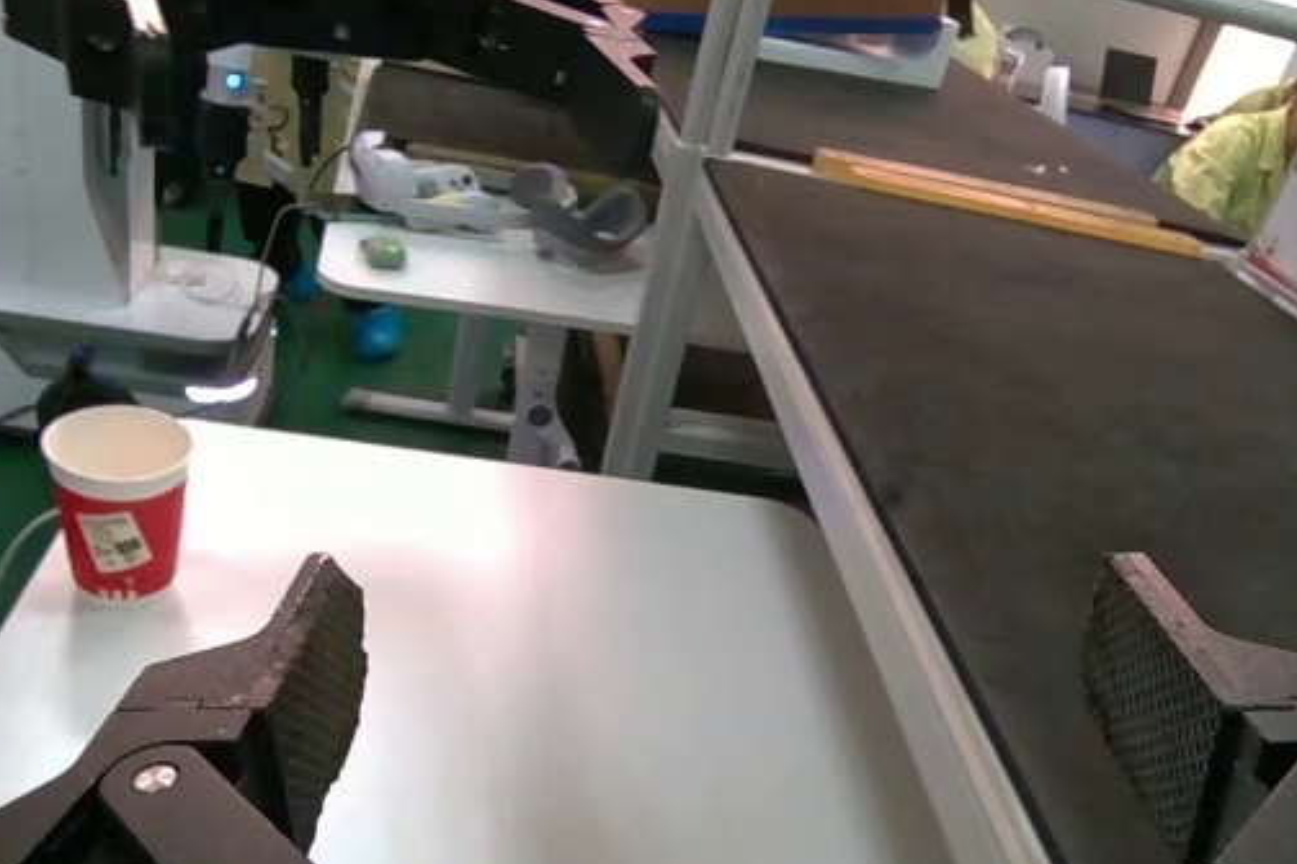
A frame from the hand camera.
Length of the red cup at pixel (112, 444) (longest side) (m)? 0.119 m
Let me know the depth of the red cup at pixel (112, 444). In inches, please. 26.4 in
